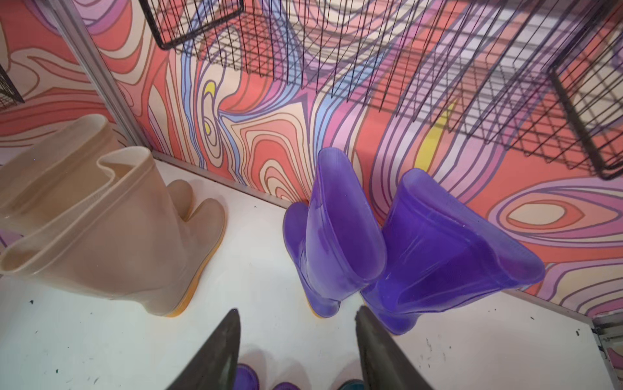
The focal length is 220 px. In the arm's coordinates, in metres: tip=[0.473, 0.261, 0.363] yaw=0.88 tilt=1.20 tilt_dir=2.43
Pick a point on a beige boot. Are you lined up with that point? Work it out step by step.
Beige boot: at (120, 248)
Going straight down, the gripper lands at: (286, 382)
Error right in the picture ≈ -0.206 m
Error up in the picture ≈ 0.100 m
Picture right, in the arm's axes = (cos(yaw), sin(yaw)) = (cos(0.88), sin(0.88)) = (0.637, 0.771)
Picture up, in the arm's axes = (-sin(yaw), cos(yaw)) = (-0.771, 0.637)
Move = error right * picture right + error up * picture up = -0.206 * (0.637, 0.771) + 0.100 * (-0.771, 0.637) = (-0.208, -0.095) m
New position = tip + move = (0.473, 0.261) + (-0.208, -0.095) = (0.265, 0.166) m
Length of the move = sqrt((-0.208)^2 + (-0.095)^2) = 0.229 m
Lined up (within 0.02 m)? 0.229 >= 0.02, so no
